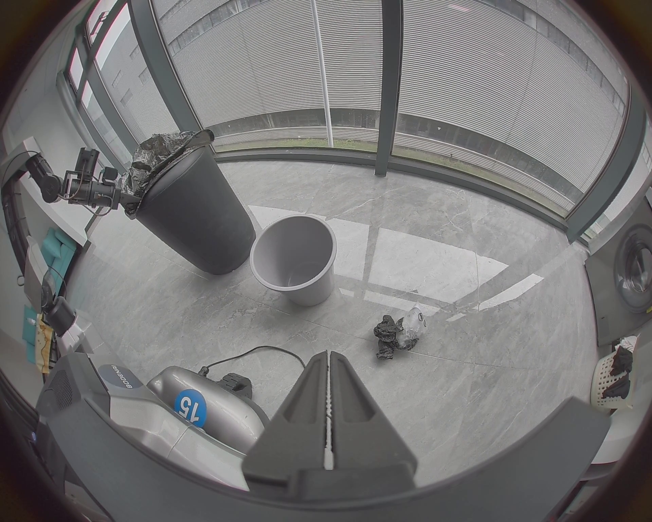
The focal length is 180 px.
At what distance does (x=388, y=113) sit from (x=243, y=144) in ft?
3.652

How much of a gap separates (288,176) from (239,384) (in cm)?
106.0

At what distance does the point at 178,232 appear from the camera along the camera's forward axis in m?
0.433

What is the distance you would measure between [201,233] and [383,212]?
2.410 feet

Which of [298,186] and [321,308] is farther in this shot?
[298,186]

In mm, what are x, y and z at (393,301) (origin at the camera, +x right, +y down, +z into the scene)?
(232, 140, 577)

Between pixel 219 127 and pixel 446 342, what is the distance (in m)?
1.900

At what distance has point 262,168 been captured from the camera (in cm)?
109.3

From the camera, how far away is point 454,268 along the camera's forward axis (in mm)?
602

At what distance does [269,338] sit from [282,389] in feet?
0.573

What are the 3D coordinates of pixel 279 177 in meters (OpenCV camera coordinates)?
(-0.290, -0.522, 1.009)

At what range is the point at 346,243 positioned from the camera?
714mm

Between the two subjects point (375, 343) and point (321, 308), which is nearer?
point (375, 343)

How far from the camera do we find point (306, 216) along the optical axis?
0.482m

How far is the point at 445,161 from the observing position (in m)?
0.811

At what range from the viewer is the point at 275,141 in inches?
42.67

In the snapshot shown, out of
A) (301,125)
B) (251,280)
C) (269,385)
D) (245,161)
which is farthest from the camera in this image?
(245,161)

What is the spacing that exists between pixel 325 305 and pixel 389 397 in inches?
14.37

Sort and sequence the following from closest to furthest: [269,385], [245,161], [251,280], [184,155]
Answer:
[184,155]
[269,385]
[251,280]
[245,161]

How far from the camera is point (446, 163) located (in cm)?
82.3

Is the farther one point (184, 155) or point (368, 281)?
point (368, 281)

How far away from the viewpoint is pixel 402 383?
44.6 cm

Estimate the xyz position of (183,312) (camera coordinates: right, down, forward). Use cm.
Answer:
(-63.9, 22.9, 63.6)
